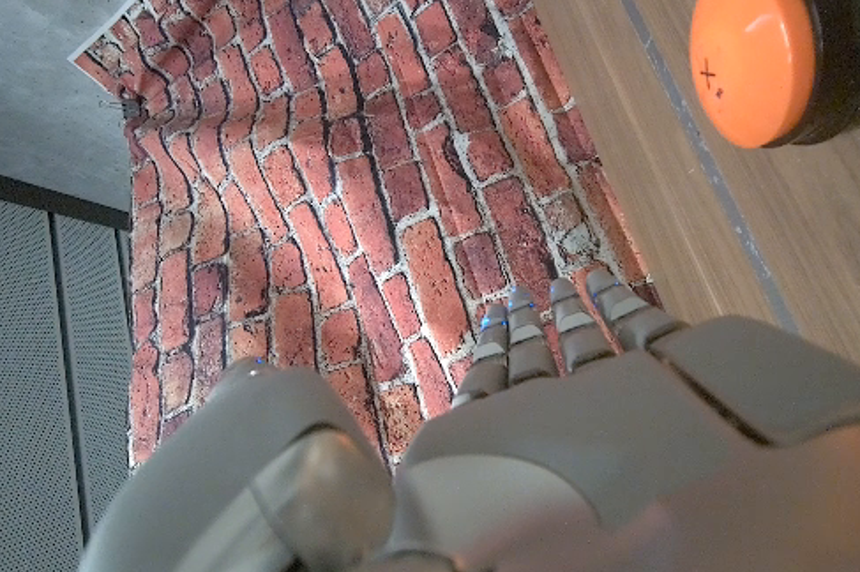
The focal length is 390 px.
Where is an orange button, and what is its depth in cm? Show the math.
Position in the image: (749, 36)
Endpoints: (691, 52), (814, 52)
Size in pixels = 814 − 691 = 123 px
True size ≈ 5.2 cm
Distance from the camera = focal length × true size / size in pixels = 390 × 5.2 / 123 = 16.5 cm
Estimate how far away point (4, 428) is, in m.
1.009
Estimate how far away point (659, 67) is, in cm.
31.2
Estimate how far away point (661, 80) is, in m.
0.316
